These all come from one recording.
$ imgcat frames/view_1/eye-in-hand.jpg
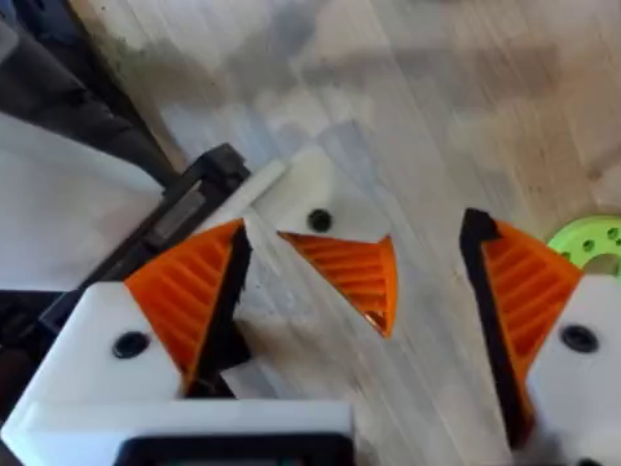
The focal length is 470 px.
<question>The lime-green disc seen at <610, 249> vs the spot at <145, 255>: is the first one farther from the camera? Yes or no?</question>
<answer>yes</answer>
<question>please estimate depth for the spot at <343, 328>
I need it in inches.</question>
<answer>16.4</answer>
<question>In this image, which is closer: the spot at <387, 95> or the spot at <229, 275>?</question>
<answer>spot at <229, 275></answer>
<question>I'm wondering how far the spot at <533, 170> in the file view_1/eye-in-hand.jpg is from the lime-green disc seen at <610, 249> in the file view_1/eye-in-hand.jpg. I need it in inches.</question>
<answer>3.2</answer>
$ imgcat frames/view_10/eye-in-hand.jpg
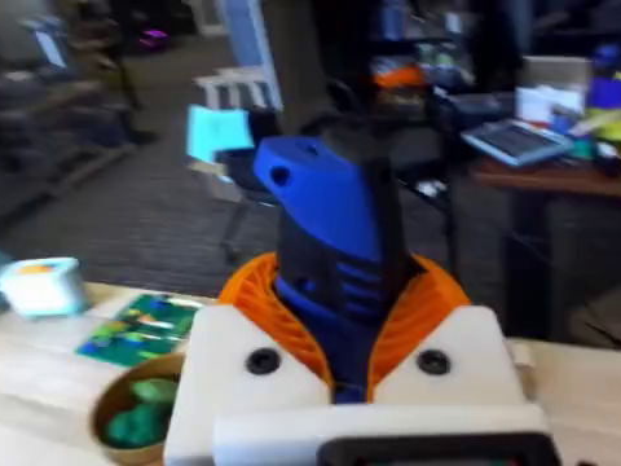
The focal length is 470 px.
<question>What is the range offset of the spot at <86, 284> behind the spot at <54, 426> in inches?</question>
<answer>11.3</answer>
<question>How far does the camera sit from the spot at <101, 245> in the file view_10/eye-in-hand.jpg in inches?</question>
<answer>91.6</answer>
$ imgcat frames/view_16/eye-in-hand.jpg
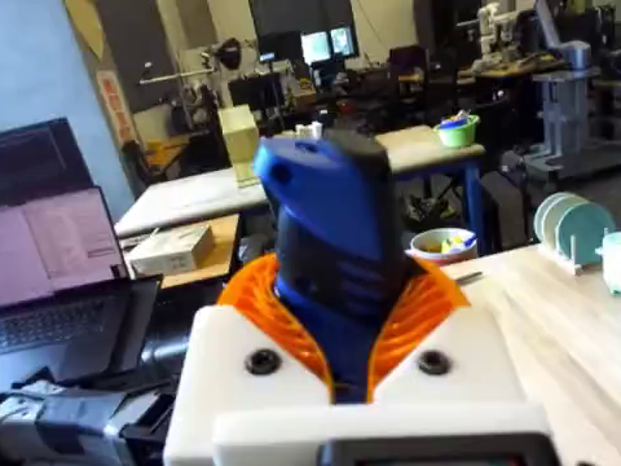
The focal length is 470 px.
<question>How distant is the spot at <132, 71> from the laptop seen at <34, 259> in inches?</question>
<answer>116.8</answer>
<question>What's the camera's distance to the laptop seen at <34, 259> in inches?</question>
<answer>41.5</answer>
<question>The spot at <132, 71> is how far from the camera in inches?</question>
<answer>143.0</answer>
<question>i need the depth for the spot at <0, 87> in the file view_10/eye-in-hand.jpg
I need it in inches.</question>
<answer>90.8</answer>
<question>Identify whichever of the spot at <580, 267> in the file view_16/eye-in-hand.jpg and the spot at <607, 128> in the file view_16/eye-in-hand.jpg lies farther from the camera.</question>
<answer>spot at <607, 128> in the file view_16/eye-in-hand.jpg</answer>
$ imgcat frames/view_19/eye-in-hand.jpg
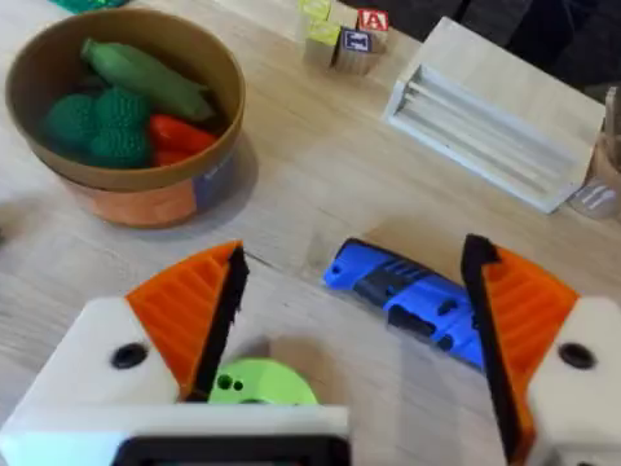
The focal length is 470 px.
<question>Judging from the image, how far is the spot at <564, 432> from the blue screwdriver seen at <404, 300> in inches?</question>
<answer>10.5</answer>
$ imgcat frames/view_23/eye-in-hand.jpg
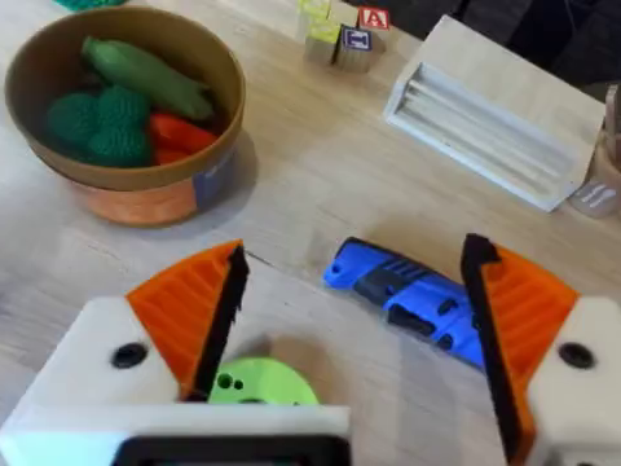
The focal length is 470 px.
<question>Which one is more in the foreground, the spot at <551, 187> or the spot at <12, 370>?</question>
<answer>spot at <12, 370></answer>
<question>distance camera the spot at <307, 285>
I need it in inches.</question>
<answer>14.6</answer>
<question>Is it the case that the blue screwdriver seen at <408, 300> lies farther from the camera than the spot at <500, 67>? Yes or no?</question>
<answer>no</answer>
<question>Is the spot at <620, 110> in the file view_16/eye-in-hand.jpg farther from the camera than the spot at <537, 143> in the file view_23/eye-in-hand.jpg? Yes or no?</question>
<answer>yes</answer>
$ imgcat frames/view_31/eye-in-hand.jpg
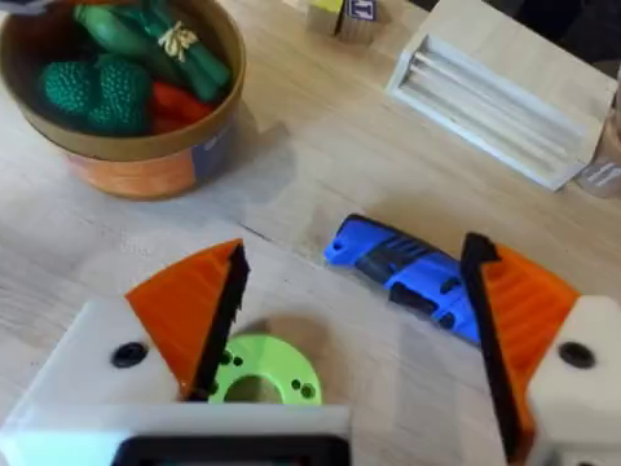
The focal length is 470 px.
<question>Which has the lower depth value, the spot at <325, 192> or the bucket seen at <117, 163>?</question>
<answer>bucket seen at <117, 163></answer>
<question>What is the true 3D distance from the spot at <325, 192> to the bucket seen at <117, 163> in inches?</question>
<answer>6.4</answer>
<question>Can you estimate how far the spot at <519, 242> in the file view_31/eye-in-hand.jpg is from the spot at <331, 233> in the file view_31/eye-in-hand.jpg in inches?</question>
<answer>6.5</answer>
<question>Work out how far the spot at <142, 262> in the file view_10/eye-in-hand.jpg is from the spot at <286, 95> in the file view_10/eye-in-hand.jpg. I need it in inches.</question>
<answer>39.5</answer>
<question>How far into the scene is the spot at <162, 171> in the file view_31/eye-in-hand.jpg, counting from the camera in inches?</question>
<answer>12.1</answer>
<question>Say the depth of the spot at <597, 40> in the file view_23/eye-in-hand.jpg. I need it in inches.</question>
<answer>78.5</answer>
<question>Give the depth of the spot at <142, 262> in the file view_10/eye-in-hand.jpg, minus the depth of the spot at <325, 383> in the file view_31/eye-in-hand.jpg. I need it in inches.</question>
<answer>72.3</answer>
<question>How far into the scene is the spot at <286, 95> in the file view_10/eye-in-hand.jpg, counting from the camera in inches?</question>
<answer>87.7</answer>
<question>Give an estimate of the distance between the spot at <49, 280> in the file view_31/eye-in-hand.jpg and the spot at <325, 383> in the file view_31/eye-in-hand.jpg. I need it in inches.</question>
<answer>7.9</answer>
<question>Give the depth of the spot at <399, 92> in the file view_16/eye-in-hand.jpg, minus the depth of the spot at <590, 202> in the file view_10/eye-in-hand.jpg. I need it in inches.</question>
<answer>51.3</answer>
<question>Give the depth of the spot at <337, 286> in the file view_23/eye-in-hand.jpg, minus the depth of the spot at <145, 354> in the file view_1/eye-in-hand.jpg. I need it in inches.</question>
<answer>10.1</answer>
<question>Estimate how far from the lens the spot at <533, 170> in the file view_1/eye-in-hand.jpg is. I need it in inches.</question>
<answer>14.0</answer>
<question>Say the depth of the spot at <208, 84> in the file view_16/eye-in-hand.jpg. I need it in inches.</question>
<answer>161.8</answer>
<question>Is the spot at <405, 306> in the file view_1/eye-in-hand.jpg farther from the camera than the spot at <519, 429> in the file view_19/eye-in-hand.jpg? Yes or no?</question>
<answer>yes</answer>
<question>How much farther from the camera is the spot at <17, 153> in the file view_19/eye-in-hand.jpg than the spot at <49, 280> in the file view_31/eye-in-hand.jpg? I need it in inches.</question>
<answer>2.2</answer>
